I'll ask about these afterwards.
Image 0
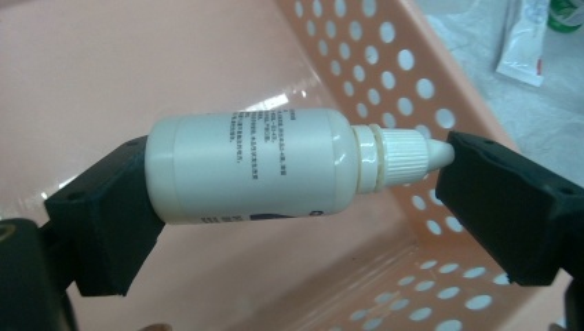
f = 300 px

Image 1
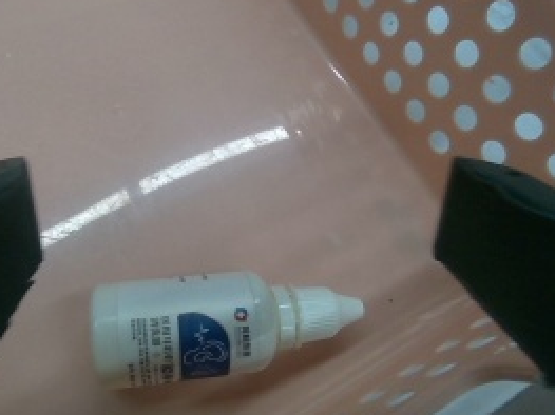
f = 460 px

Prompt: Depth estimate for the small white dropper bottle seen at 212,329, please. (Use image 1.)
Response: roughly 12.8 cm

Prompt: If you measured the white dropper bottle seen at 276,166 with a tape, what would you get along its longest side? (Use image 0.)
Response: roughly 7.7 cm

